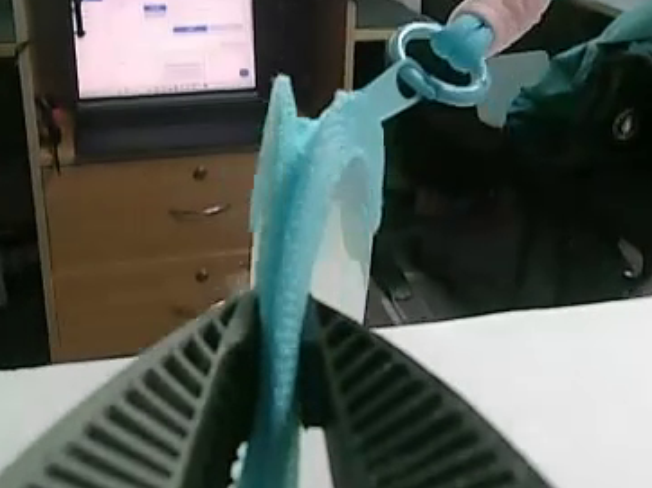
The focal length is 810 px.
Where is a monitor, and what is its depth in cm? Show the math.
Pixel: (161, 36)
Endpoints: (74, 40), (252, 32)
Size in the image = √((252 − 74)² + (40 − 32)²) = 178 px
Actual size ≈ 32.3 cm
Distance = focal length × actual size / size in the image = 810 × 32.3 / 178 = 147.0 cm
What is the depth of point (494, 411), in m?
0.561
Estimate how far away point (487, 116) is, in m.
2.179
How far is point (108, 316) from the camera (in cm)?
139.9
